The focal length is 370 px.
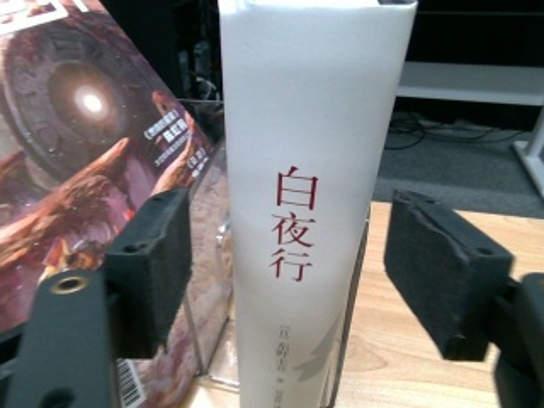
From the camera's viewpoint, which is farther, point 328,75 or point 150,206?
point 150,206

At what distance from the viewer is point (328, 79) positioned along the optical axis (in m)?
0.067

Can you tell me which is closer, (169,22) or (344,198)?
(344,198)

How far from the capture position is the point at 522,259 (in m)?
0.310

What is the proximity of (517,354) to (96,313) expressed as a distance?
2.85 inches

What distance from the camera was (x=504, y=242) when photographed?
0.327 meters

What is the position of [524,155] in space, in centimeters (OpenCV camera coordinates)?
(106.6, -20.5, 159.0)

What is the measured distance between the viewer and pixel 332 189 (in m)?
0.097

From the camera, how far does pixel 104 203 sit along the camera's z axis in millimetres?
202

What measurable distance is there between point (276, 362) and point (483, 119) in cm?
208.8

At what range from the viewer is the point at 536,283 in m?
0.067

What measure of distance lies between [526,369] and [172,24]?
1421mm

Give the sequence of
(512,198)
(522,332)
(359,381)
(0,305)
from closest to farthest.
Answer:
(522,332) → (0,305) → (359,381) → (512,198)

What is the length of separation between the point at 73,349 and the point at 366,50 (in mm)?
66

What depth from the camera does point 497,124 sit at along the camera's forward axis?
185.8cm

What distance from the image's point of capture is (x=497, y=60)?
5.032ft

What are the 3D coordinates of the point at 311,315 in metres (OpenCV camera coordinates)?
(0.011, 0.031, 0.104)
